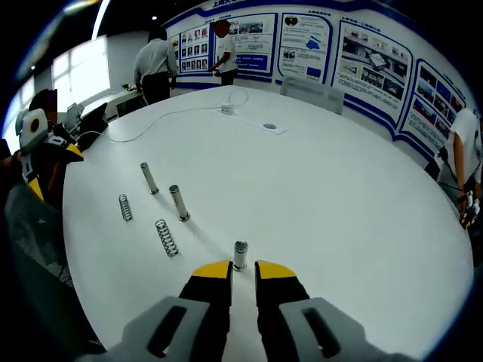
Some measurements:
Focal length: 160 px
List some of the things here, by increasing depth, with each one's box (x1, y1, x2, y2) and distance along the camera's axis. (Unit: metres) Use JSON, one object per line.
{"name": "silver metal pin", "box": [233, 241, 248, 272], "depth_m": 0.127}
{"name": "metal coil spring", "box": [155, 219, 179, 257], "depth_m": 0.174}
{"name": "silver metal pin", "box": [140, 162, 159, 195], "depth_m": 0.200}
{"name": "metal coil spring", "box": [118, 194, 132, 221], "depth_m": 0.203}
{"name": "silver metal pin", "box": [169, 185, 190, 222], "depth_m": 0.204}
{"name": "white power adapter", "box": [221, 103, 234, 115], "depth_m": 0.490}
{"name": "white chair", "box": [280, 77, 344, 115], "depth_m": 0.809}

